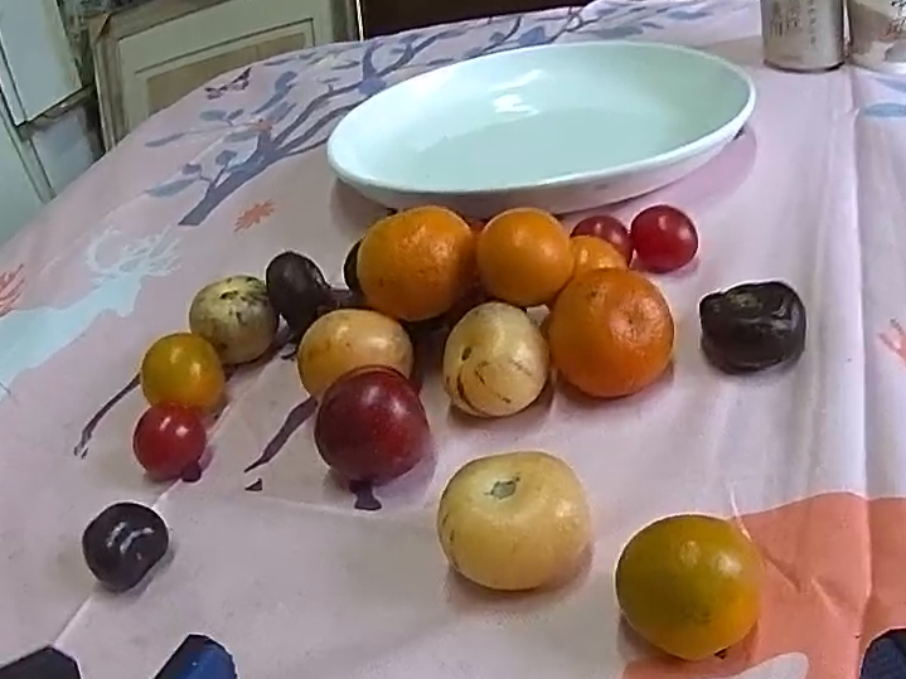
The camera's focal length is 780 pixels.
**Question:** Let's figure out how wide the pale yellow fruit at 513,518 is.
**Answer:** 4.3 centimetres

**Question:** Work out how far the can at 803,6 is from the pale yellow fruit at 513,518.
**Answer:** 47.6 centimetres

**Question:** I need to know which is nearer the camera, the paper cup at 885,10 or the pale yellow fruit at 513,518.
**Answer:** the pale yellow fruit

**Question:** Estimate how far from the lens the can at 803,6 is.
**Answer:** 49.0 centimetres

